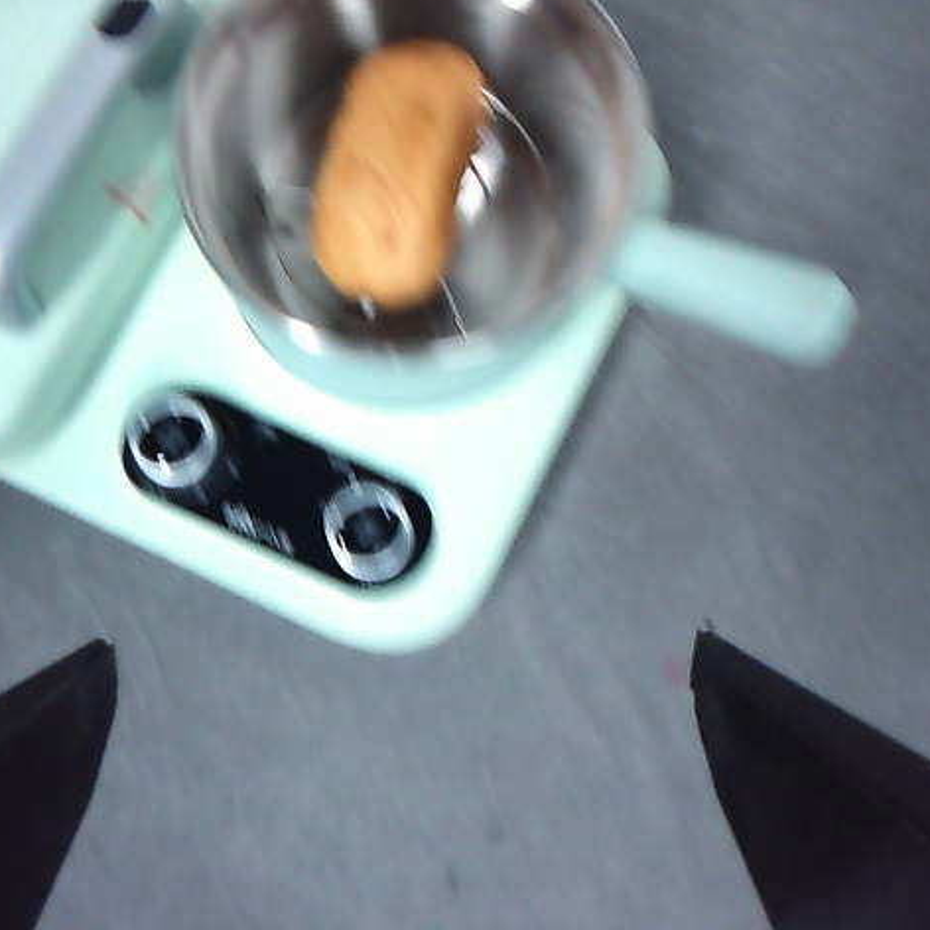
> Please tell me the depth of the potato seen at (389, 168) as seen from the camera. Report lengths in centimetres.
28.7 centimetres
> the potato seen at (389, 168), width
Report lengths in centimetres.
4.6 centimetres
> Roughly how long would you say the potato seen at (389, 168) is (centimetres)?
9.0 centimetres
